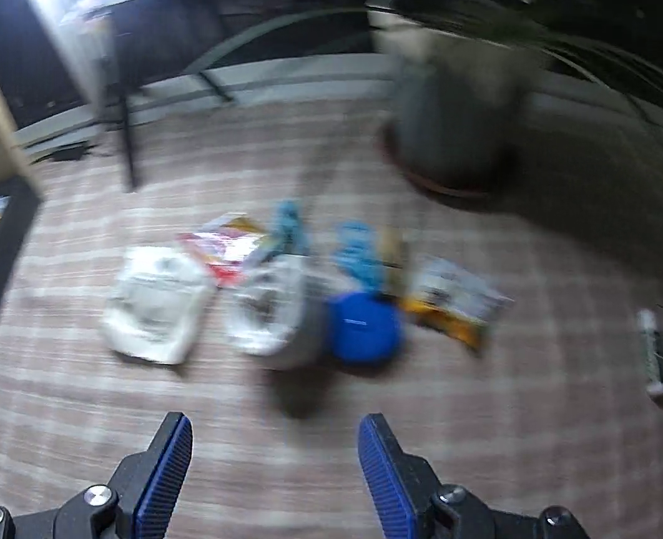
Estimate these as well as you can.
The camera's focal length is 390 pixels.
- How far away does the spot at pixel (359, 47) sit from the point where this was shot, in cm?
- ~41.6 cm
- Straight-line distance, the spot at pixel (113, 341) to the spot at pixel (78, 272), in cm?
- ~9.1 cm
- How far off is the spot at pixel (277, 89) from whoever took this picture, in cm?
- ~41.3 cm
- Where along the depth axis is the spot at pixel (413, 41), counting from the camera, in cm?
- ~23.3 cm
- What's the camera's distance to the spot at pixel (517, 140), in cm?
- ~35.2 cm
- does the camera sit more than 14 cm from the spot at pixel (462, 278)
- yes
